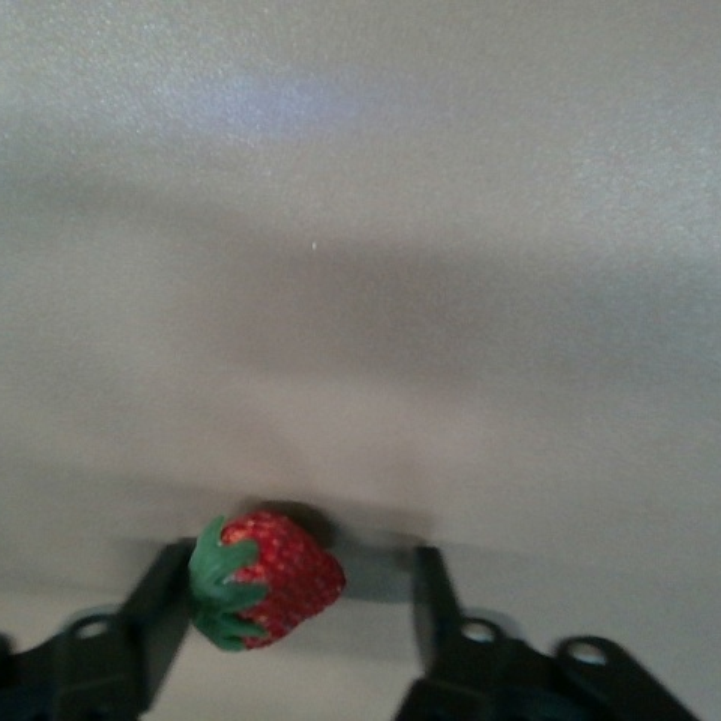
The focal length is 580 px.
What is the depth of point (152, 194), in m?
0.125
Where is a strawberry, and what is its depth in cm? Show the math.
Location: (262, 577)
Edges: (204, 635), (303, 529)
Size in pixels = √((303 - 204)² + (635 - 529)²) = 145 px
Actual size ≈ 3.1 cm
Distance from the camera = focal length × actual size / size in pixels = 580 × 3.1 / 145 = 12.4 cm
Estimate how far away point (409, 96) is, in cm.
12.0
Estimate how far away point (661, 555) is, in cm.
15.1
